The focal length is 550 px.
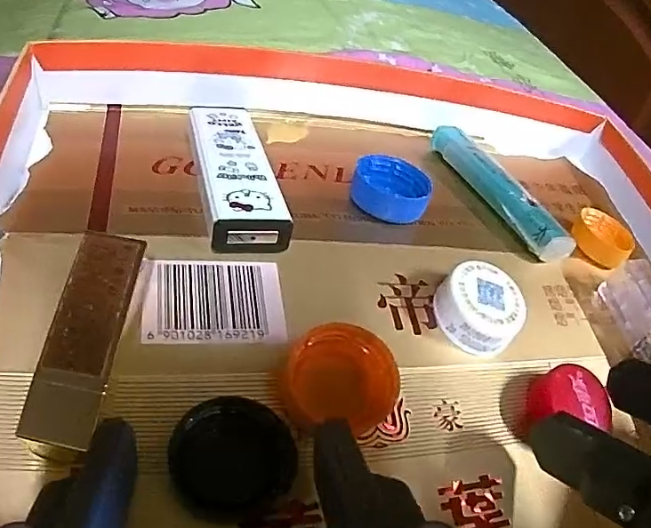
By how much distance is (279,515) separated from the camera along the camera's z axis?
0.123 m

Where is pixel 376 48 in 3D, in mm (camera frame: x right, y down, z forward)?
(37, -138, 333)

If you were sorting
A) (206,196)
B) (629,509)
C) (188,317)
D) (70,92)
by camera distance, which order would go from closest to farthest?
(629,509) < (188,317) < (206,196) < (70,92)

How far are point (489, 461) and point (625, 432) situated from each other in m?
0.065

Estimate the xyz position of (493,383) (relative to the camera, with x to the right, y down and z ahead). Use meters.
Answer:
(0.054, 0.037, 0.165)

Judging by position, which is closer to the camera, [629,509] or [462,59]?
[629,509]

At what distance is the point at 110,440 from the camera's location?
0.102m

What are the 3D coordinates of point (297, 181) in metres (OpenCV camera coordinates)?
(-0.010, -0.031, 0.206)

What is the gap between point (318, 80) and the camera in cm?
23.3

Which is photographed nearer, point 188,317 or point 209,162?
point 188,317

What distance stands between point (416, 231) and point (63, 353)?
133 mm

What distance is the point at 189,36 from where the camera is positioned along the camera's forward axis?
28.8cm

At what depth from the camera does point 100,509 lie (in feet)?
0.275

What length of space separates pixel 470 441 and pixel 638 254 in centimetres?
15.8

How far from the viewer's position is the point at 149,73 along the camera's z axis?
0.210 m

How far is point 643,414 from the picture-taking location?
0.519ft

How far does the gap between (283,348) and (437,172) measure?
12.6 cm

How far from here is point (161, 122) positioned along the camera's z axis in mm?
218

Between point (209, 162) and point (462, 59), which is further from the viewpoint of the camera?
point (462, 59)

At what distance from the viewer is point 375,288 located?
0.577 feet

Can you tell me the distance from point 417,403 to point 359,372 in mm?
22

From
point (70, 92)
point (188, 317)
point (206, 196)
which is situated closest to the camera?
point (188, 317)

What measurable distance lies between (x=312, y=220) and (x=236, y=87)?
7.7 centimetres
